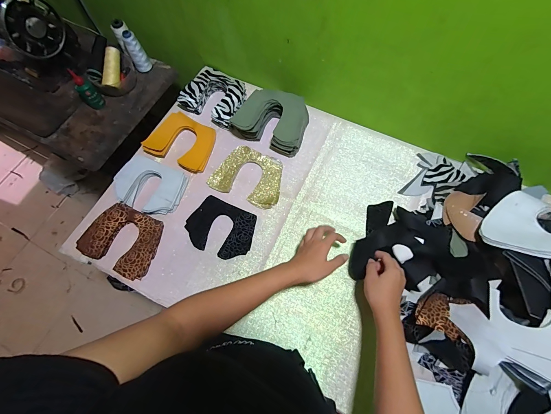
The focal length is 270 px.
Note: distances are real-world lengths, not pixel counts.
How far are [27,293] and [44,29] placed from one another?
4.203ft

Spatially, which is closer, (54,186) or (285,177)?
(285,177)

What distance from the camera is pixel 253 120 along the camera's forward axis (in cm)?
62.5

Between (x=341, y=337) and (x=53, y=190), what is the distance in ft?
5.359

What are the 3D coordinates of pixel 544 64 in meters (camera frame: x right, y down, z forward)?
(0.422, -0.225, 0.421)

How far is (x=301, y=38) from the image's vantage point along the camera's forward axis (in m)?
0.570

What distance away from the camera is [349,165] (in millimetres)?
673

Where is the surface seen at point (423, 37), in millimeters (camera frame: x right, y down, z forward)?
(261, -299, 466)

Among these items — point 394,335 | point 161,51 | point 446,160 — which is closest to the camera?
point 394,335

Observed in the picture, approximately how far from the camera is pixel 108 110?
2.467ft

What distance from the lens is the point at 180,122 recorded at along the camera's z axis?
68.0 cm

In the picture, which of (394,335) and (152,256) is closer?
(394,335)

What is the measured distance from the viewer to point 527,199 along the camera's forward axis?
1.760ft

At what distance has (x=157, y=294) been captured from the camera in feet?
1.884

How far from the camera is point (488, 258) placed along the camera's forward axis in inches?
21.35

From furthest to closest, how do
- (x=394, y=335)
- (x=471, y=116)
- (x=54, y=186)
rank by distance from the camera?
(x=54, y=186)
(x=471, y=116)
(x=394, y=335)

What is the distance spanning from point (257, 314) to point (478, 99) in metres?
0.601

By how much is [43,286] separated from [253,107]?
1.441 m

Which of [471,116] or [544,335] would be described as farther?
[471,116]

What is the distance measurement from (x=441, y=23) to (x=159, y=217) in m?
0.662

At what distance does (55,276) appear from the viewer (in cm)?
134.0

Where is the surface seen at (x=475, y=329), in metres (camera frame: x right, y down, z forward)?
(0.341, 0.209, 0.474)

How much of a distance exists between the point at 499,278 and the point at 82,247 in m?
0.852
